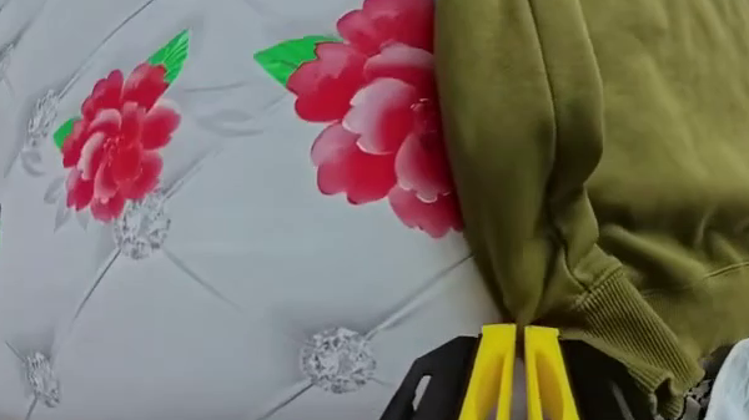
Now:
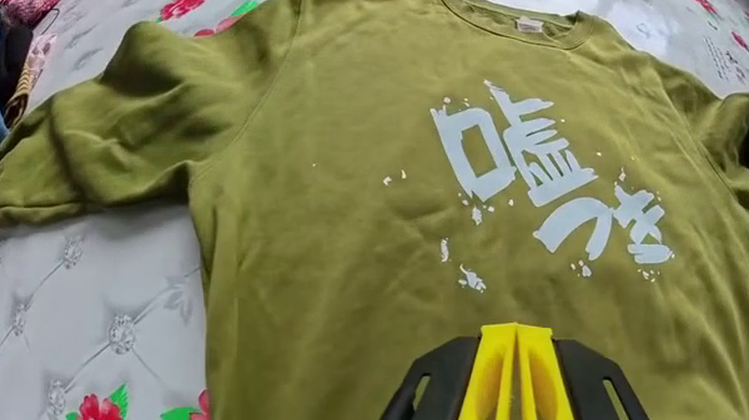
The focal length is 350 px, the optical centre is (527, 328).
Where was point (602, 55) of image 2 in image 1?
out of view
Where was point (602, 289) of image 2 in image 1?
out of view
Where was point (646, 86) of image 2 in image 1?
out of view
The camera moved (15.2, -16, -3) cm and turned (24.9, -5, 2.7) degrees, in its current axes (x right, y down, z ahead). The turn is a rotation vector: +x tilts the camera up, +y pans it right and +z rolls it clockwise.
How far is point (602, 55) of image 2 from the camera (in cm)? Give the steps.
Same point in image 1: out of view, so can't triangulate
Depth ≈ 39.3 cm
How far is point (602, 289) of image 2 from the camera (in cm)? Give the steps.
Same point in image 1: out of view, so can't triangulate
Depth ≈ 32.0 cm
